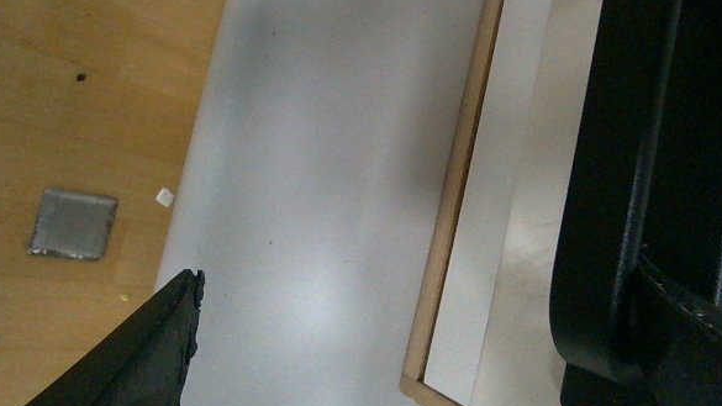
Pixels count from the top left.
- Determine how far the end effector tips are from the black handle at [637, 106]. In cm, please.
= 5.8
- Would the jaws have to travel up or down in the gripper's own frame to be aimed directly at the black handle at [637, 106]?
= up
